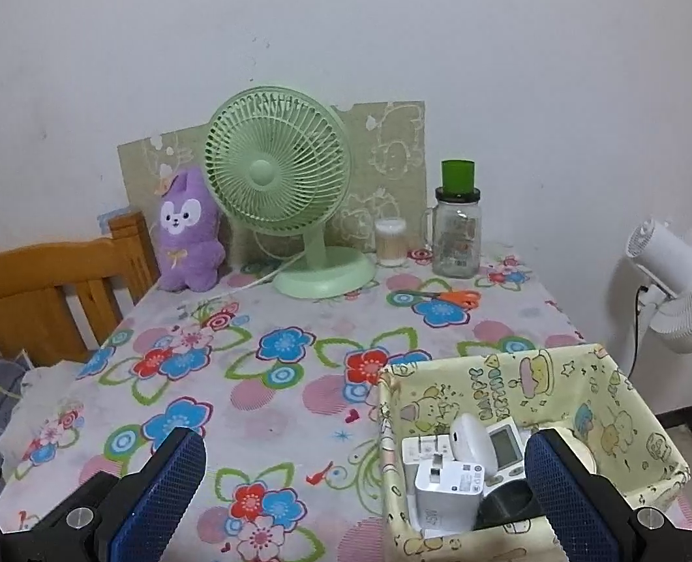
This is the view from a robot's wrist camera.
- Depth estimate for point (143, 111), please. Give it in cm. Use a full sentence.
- The estimated depth of point (143, 111) from the camera is 65.6 cm.
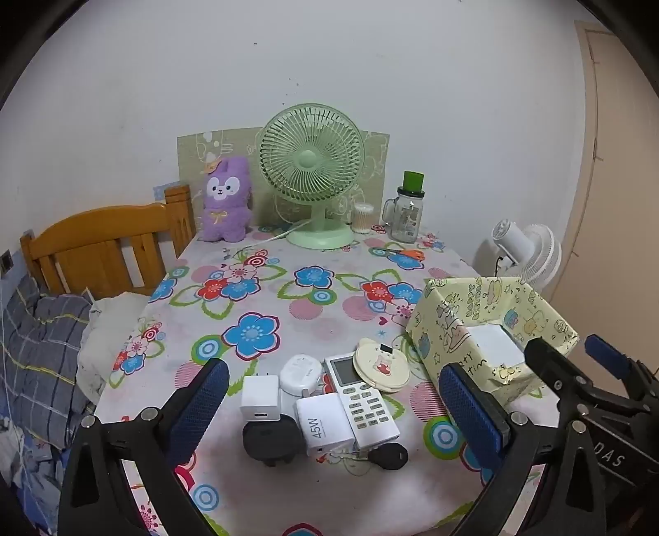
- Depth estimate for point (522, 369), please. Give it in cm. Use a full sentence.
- The estimated depth of point (522, 369) from the camera is 17.6 cm.
